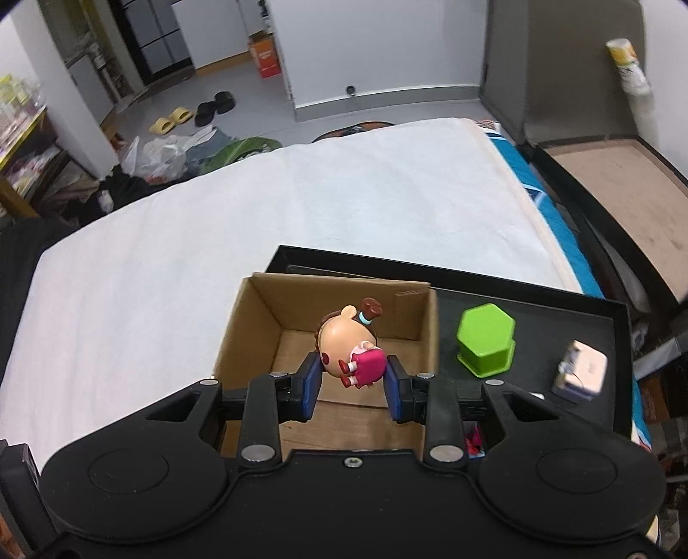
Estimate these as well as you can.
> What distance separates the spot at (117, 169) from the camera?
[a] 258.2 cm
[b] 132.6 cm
b
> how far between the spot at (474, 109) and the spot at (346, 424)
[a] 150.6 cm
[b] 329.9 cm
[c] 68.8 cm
a
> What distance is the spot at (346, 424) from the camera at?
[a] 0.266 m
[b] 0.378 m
a
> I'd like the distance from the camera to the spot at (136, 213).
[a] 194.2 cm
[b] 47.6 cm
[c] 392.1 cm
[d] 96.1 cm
b
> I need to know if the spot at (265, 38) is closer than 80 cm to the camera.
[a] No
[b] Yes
a
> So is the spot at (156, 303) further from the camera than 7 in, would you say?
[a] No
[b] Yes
b
